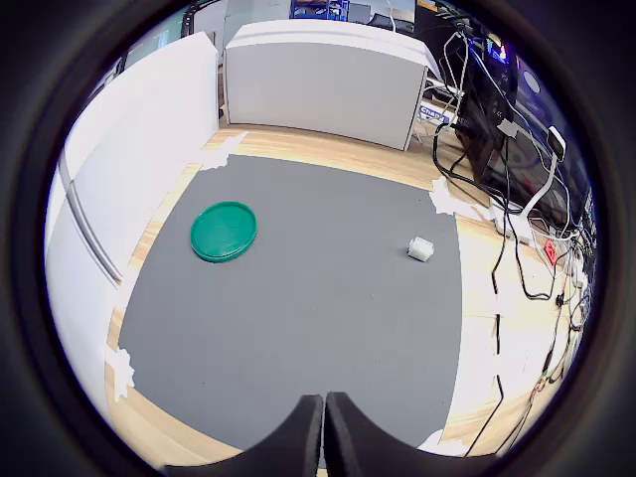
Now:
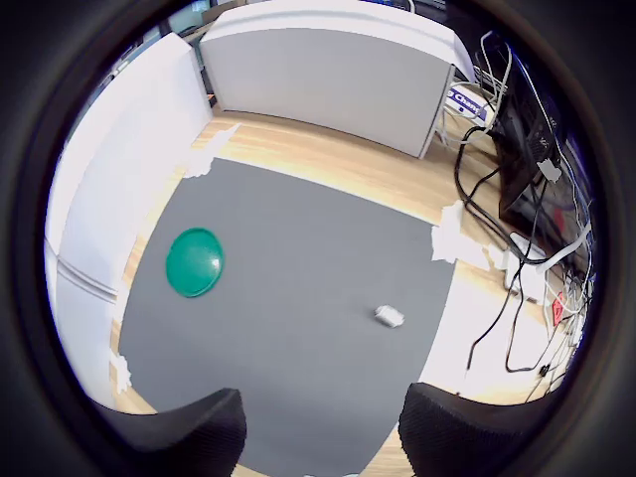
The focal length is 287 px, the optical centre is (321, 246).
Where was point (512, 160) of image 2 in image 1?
[476, 141]
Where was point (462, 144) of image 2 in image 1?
[435, 136]
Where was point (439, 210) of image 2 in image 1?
[430, 182]
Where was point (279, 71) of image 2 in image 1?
[293, 80]
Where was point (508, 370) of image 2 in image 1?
[528, 295]
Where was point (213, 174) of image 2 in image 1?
[231, 165]
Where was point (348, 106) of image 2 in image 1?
[347, 110]
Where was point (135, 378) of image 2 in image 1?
[139, 375]
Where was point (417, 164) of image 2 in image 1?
[403, 154]
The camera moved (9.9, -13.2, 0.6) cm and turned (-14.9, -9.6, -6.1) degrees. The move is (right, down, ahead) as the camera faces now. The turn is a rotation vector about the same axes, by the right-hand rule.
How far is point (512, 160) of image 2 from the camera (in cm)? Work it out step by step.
Match in image 1: (476, 141)
Lens distortion: too large to triangulate
Depth by eye ~ 28.3 cm
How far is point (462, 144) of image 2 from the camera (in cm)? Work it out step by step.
Match in image 1: (435, 136)
Lens distortion: too large to triangulate
Depth by eye ~ 33.4 cm
